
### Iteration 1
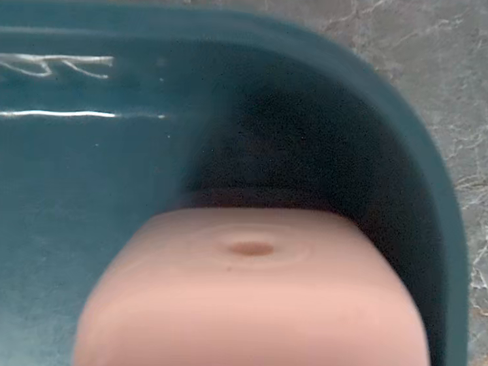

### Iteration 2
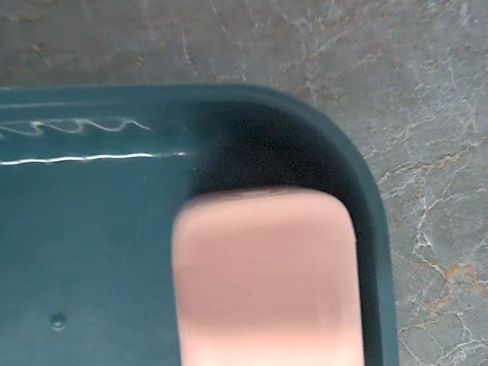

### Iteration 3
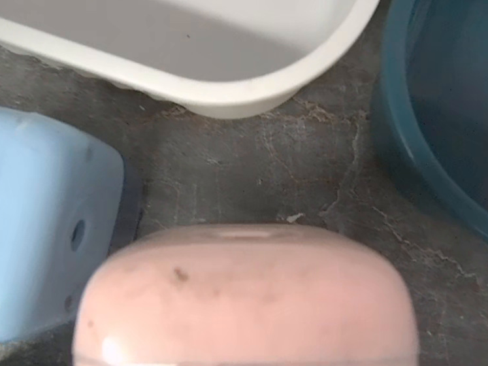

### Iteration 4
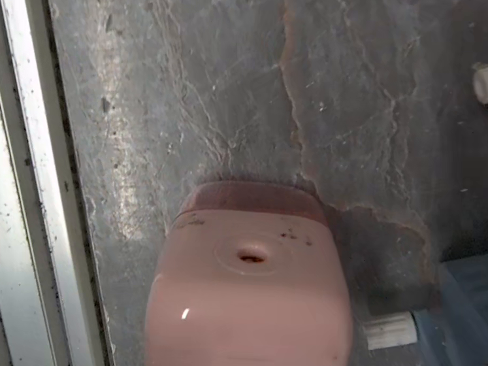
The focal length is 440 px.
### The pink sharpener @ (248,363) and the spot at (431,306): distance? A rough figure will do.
About 12 cm

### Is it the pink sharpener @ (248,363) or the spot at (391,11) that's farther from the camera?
The spot at (391,11)

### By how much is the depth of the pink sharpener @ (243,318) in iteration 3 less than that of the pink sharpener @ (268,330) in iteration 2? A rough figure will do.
6 cm

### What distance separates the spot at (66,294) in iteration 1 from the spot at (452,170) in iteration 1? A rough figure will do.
About 14 cm

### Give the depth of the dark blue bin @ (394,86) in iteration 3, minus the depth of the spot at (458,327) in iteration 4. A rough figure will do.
-5 cm

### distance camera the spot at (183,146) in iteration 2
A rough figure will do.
About 20 cm

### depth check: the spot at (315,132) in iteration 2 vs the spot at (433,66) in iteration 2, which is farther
The spot at (433,66) in iteration 2

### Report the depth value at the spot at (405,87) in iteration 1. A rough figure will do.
About 15 cm

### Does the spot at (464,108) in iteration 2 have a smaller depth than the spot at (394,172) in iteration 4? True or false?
False

